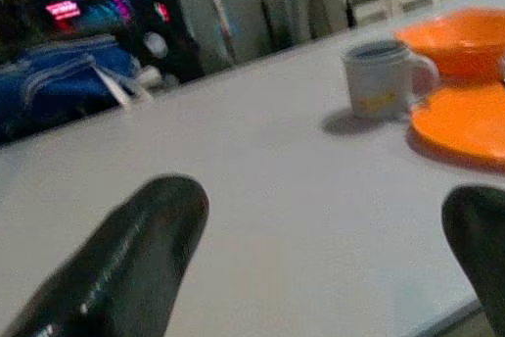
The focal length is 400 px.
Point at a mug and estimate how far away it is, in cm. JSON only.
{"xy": [386, 74], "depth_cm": 44.5}
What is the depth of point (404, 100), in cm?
46.3
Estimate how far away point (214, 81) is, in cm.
79.5
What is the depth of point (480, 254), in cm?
8.9
